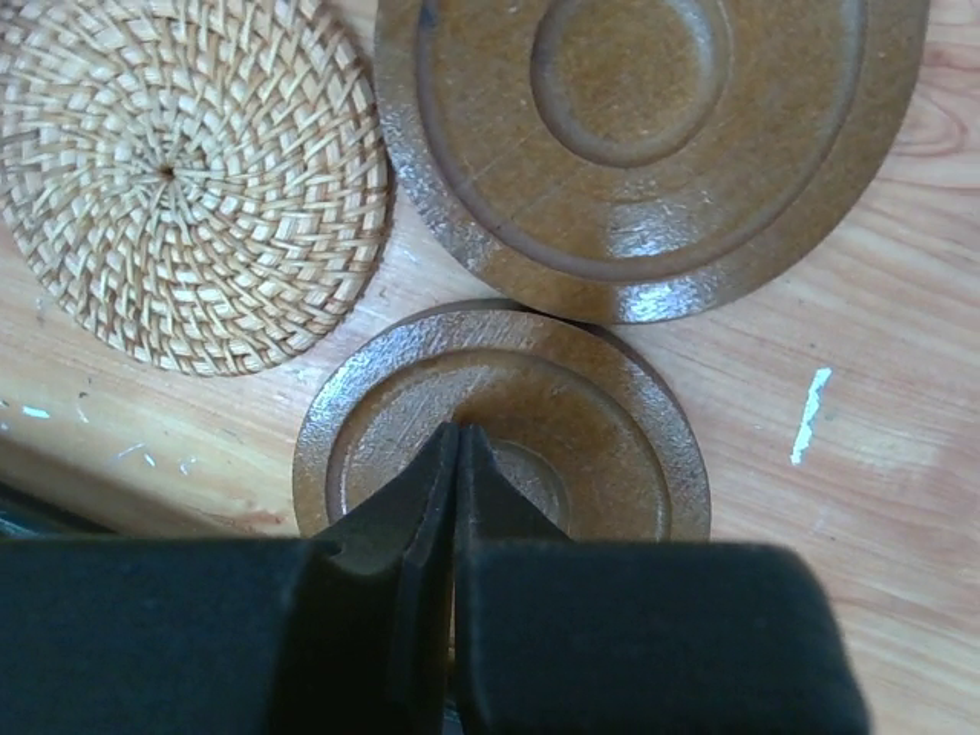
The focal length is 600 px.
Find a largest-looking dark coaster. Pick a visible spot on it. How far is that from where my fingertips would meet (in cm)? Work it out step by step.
Where the fingertips would meet: pixel (459, 442), depth ≈ 14.9 cm
Largest-looking dark coaster: pixel (620, 160), depth ≈ 12.8 cm
Ahead = object depth - fingertip depth = 12.8 - 14.9 = -2.1 cm
Right of the fingertips ≈ 3.6 cm
Down from the fingertips ≈ -6.3 cm
Total distance = √(ahead² + right² + down²) = √((-2.1)² + 3.6² + (-6.3)²) = 7.6 cm
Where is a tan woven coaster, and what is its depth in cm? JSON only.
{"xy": [195, 169], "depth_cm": 15.0}
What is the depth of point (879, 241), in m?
0.13
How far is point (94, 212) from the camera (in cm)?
15.7
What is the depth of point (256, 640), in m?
0.03
